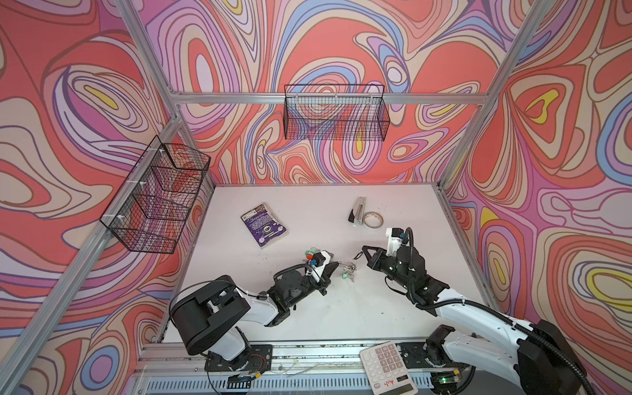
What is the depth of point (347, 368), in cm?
74.0
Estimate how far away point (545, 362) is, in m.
0.41
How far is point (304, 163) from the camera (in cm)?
118.8
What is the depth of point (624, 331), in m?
0.53
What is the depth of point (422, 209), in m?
1.15
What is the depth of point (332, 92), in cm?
94.1
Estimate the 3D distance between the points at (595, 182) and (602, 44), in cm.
32.6
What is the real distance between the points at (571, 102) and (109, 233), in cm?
125.0
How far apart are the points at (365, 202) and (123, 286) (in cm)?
95.2
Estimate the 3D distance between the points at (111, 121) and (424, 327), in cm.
114.0
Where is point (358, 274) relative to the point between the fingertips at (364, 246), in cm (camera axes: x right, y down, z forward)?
-0.1, 12.4, 10.2
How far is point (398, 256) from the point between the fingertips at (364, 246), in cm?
20.0
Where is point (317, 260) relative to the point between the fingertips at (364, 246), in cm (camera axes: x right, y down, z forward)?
-15.9, 1.5, -14.7
